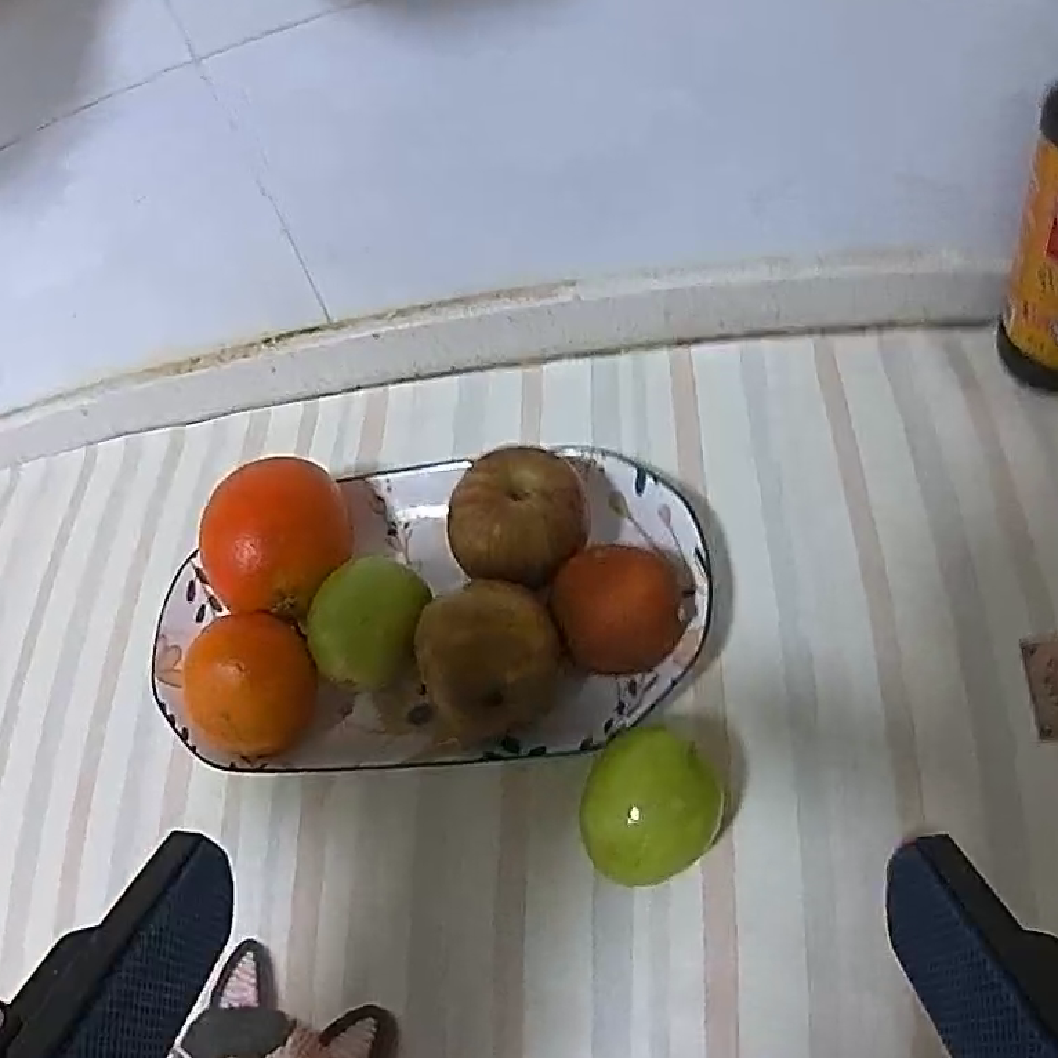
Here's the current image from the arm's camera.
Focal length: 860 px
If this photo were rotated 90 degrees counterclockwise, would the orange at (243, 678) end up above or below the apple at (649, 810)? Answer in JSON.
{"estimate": "below"}
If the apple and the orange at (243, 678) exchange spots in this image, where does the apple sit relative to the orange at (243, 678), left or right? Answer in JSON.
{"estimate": "left"}
